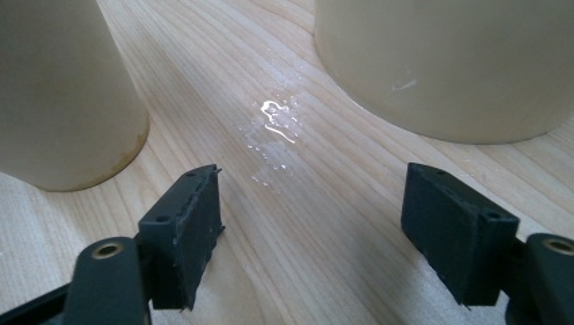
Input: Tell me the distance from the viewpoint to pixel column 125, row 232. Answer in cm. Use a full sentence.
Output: The estimated depth of pixel column 125, row 232 from the camera is 10.3 centimetres.
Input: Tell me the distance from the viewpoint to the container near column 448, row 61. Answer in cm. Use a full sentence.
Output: The estimated depth of the container near column 448, row 61 from the camera is 9.6 centimetres.
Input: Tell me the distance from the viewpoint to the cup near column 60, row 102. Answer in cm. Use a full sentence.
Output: The estimated depth of the cup near column 60, row 102 from the camera is 8.2 centimetres.
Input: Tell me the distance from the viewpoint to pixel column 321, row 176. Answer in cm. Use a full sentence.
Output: The estimated depth of pixel column 321, row 176 from the camera is 11.4 centimetres.
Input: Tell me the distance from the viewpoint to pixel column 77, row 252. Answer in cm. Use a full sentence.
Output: The estimated depth of pixel column 77, row 252 from the camera is 10.0 centimetres.
